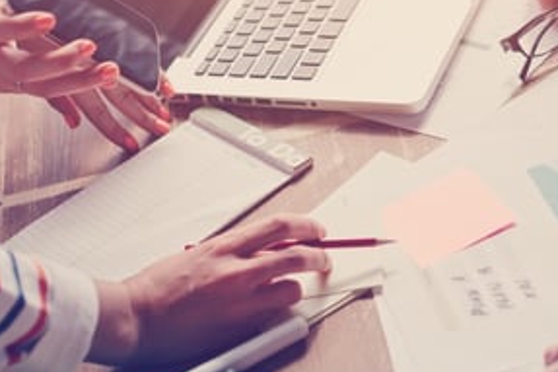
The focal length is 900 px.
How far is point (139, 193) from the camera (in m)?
0.874
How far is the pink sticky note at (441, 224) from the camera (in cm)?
79.0
